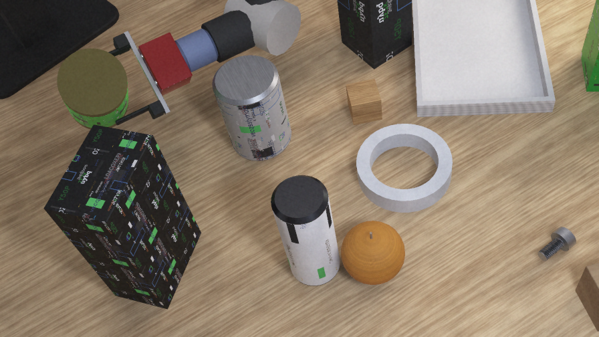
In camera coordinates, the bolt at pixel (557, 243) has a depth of 0.69 meters.
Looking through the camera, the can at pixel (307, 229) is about 0.62 meters away.
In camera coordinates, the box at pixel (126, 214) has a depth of 0.61 meters.
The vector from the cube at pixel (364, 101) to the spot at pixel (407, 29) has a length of 0.13 meters.
